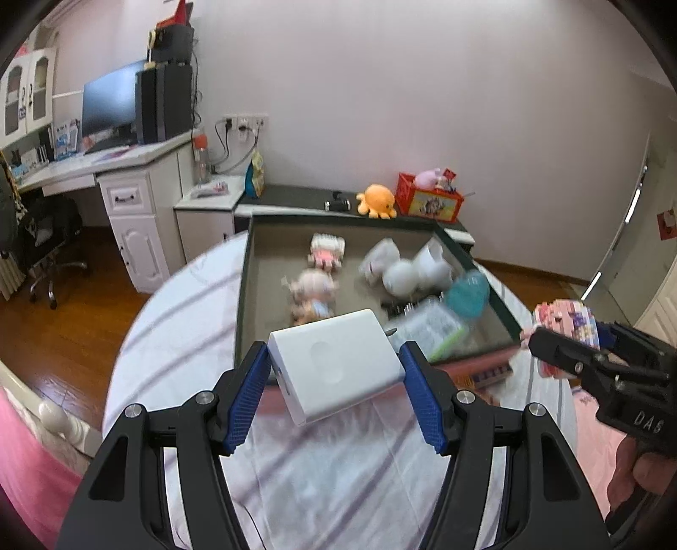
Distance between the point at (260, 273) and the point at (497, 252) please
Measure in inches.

Around 76.4 inches.

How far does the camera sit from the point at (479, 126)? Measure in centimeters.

Looks like 113.0 centimeters.

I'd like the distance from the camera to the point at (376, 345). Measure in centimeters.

About 10.9 centimeters.

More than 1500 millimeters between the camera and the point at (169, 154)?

no

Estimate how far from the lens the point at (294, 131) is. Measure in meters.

Approximately 1.177 meters.

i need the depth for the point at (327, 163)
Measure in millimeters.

Roughly 1294 millimeters from the viewpoint.

